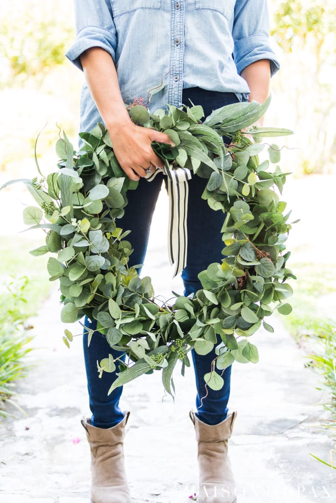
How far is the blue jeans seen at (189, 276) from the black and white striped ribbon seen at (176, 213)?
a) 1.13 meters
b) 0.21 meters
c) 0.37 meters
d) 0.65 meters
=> b) 0.21 meters
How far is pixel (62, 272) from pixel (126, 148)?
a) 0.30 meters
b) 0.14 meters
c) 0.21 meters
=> a) 0.30 meters
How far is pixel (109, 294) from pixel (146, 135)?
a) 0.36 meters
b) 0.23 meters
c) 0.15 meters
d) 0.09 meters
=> a) 0.36 meters
